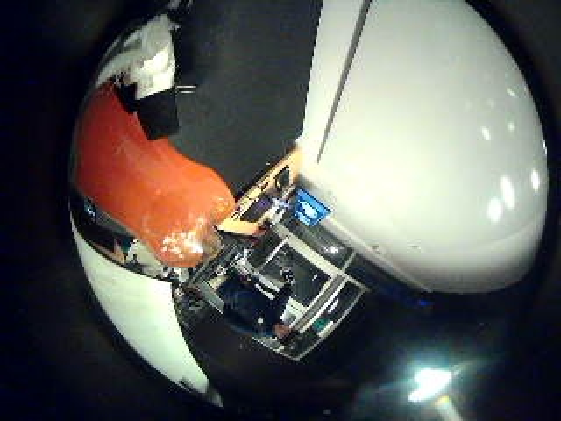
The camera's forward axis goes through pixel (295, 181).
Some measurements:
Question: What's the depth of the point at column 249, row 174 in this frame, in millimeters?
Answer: It's about 611 mm away.

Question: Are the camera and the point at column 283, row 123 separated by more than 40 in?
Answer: No

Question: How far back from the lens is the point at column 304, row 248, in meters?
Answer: 2.015 m from the camera.

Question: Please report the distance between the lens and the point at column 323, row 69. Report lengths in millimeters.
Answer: It's roughly 477 mm from the lens.

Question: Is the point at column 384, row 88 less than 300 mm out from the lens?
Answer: No

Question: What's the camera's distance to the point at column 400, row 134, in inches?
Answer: It's about 18.7 in away.

